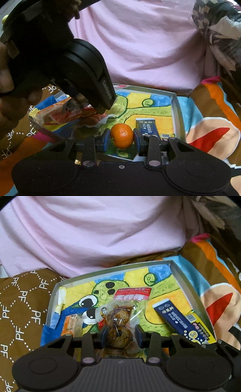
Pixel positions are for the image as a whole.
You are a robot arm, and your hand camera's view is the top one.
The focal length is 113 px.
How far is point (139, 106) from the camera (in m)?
0.31
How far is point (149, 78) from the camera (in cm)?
39.8
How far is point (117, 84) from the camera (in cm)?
37.6
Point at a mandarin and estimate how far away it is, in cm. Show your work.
Position in the image: (122, 135)
Edge pixels: (117, 123), (128, 148)
Apparent size = √((128 - 117)² + (148 - 123)²) = 27 px
Actual size ≈ 3.3 cm
Depth = focal length × actual size / apparent size = 113 × 3.3 / 27 = 13.8 cm
